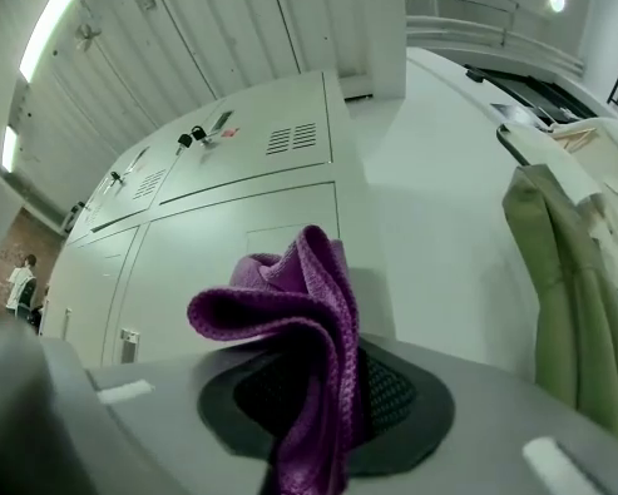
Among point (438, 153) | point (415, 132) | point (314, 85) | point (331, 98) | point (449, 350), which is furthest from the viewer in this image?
point (415, 132)

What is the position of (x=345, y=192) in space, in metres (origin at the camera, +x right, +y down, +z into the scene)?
(0.033, -0.052, 0.170)

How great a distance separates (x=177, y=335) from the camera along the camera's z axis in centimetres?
14.6

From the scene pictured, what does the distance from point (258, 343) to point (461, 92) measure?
1.966 metres

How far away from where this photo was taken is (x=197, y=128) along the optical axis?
0.923 feet

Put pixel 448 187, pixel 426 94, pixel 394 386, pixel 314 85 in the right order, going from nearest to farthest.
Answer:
pixel 394 386
pixel 314 85
pixel 448 187
pixel 426 94

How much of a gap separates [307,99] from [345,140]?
0.180 metres

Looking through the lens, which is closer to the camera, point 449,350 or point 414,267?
point 449,350

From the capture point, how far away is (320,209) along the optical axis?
0.550 feet

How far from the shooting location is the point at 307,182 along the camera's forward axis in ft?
0.618

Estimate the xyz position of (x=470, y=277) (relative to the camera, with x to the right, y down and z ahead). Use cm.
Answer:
(49.5, 10.0, 46.1)

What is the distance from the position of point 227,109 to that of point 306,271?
495 millimetres

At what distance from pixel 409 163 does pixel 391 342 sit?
891mm

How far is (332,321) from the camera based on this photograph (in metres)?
0.092

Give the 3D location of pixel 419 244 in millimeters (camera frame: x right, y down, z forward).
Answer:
(365, -6, 566)

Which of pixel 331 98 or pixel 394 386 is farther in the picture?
pixel 331 98

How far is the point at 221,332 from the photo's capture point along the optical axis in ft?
0.275

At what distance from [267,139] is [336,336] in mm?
270

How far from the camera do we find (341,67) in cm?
108.7

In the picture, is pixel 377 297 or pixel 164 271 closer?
pixel 377 297

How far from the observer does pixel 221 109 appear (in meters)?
0.402

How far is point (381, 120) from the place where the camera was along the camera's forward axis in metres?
0.961

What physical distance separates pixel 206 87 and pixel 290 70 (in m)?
0.722
